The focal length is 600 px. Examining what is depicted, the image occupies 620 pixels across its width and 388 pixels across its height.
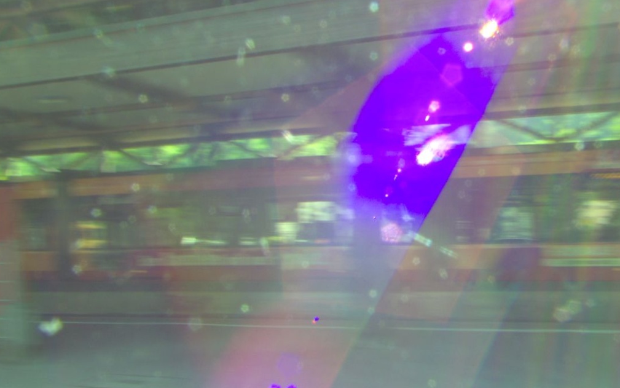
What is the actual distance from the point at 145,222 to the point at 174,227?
83 centimetres

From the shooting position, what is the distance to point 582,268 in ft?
43.9

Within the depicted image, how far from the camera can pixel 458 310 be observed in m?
12.2

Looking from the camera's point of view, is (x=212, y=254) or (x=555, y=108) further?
(x=555, y=108)

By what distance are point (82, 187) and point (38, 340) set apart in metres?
10.6

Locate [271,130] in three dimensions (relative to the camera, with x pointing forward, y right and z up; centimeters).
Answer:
(2252, -134, 221)

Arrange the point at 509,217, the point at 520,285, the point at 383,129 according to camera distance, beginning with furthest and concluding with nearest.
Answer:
the point at 509,217 > the point at 520,285 > the point at 383,129

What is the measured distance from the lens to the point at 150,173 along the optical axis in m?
18.5

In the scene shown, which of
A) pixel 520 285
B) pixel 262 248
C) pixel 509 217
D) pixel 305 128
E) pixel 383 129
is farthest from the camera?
pixel 305 128

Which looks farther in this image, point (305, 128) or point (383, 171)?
point (305, 128)

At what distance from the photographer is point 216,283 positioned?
50.5 feet

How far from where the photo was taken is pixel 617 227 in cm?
1318

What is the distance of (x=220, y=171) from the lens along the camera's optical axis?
1679 centimetres

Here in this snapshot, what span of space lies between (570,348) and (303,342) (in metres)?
3.28

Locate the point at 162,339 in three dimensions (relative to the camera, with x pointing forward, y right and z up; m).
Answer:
(8.10, -1.95, -1.87)

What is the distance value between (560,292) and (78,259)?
13.6 m

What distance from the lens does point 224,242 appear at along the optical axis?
54.7 feet

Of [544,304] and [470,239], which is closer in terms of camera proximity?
[544,304]

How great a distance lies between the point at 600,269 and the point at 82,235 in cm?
1419

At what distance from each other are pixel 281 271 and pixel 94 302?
465 centimetres

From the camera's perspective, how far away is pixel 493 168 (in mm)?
14178

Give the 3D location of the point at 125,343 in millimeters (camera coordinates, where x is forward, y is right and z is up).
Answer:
(7919, -2389, -1870)

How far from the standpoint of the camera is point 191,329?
878 centimetres
